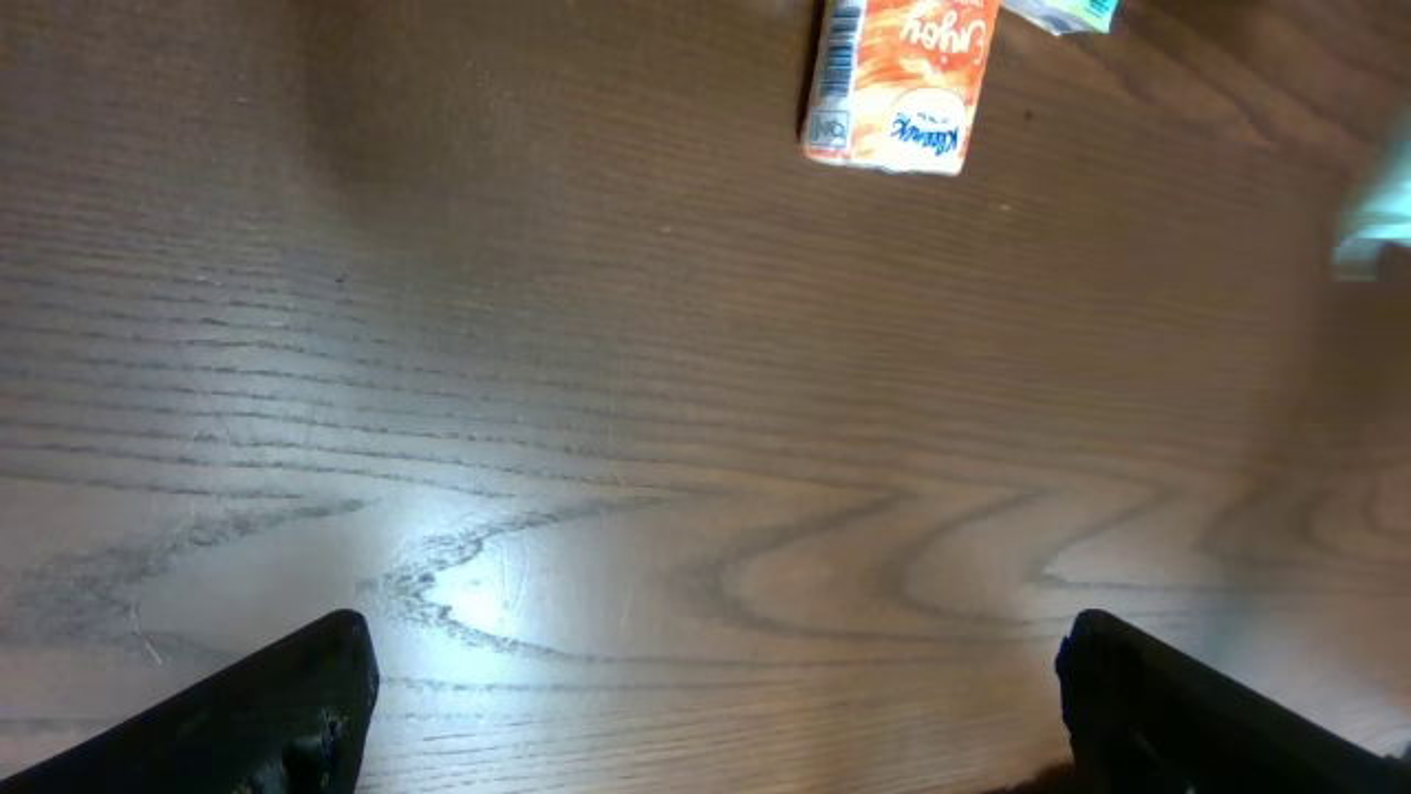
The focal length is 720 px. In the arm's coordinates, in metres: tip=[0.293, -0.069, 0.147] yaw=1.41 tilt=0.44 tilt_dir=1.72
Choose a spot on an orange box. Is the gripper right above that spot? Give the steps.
Orange box: pixel (905, 47)
Spot straight below the gripper: (510, 358)
Offset right in the picture: about 0.118 m
Offset up in the picture: about 0.096 m
Picture right, in the arm's axes = (cos(yaw), sin(yaw)) = (cos(1.41), sin(1.41)) = (0.160, 0.987)
Picture up, in the arm's axes = (-sin(yaw), cos(yaw)) = (-0.987, 0.160)
Move = offset right * picture right + offset up * picture up = 0.118 * (0.160, 0.987) + 0.096 * (-0.987, 0.160) = (-0.076, 0.132) m
New position = tip + move = (0.293, -0.069) + (-0.076, 0.132) = (0.217, 0.063) m
Distance to move = sqrt((-0.076)^2 + 0.132^2) = 0.152 m
Lined up (within 0.02 m)? 0.152 >= 0.02, so no
